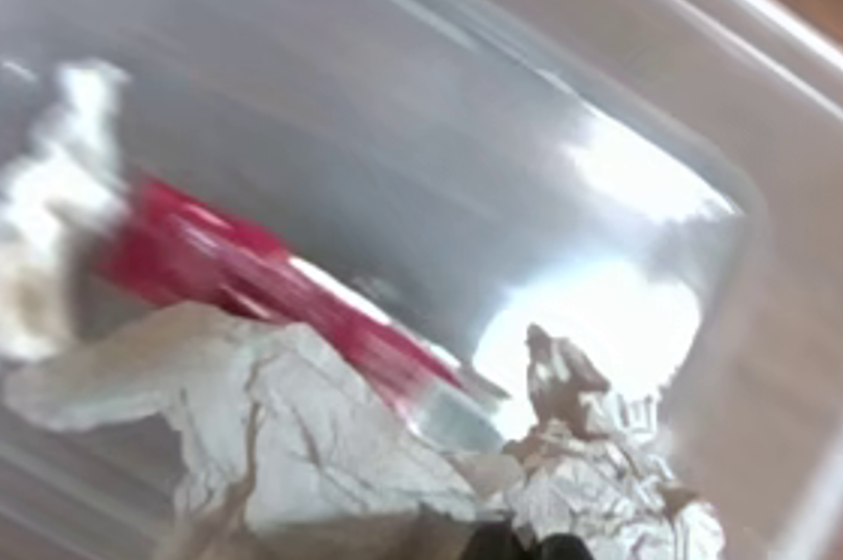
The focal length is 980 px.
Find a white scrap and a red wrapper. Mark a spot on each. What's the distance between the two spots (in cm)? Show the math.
White scrap: pixel (16, 257), depth ≈ 26.1 cm
Red wrapper: pixel (215, 257), depth ≈ 26.1 cm
Difference in the image plane ≈ 5.4 cm
Depth difference = 26.1 - 26.1 = 0.0 cm
Straight-line distance = sqrt(difference in the image plane^2 + depth difference^2) = sqrt(5.4^2 + 0.0^2) = 5.4 cm
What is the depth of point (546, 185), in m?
0.300
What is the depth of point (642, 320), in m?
0.303
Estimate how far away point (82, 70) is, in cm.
27.9
